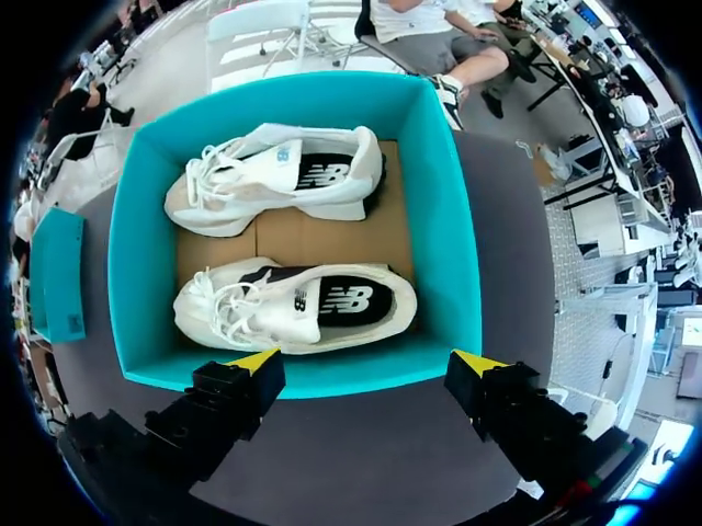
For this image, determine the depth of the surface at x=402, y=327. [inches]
Looks like 7.5 inches.

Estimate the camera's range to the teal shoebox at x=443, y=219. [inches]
8.5 inches.

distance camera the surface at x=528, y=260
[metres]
The depth is 0.346 metres.

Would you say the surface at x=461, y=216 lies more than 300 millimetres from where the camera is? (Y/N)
N.

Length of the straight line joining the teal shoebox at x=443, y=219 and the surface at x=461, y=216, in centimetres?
Close to 3.2 centimetres.

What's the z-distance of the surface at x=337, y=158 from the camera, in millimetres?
Maybe 255 millimetres.

